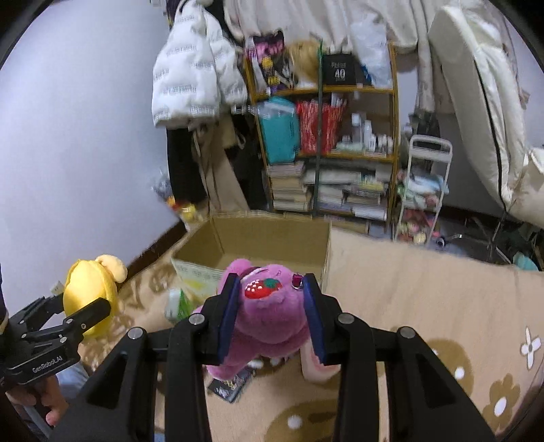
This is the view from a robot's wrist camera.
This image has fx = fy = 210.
Input: What is the distance between the surface at <138, 259> and the surface at <172, 303>, measured point to point? No need to be exact.
Output: 42 in.
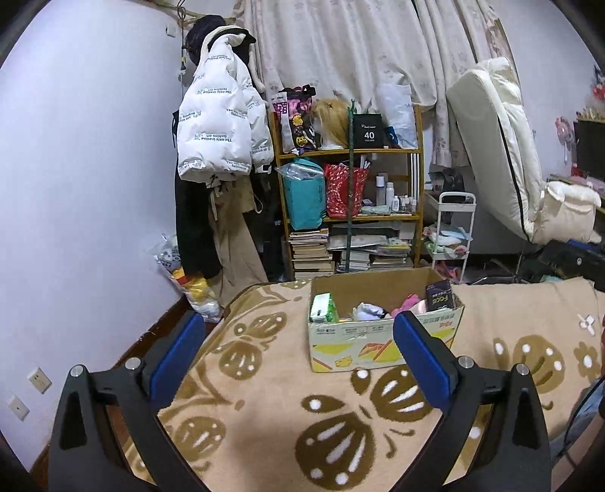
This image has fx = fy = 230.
Input: What is the distance between the surface at <148, 129> and the surface at <248, 140>, measured point to point? No need to be exact.
Output: 25 in.
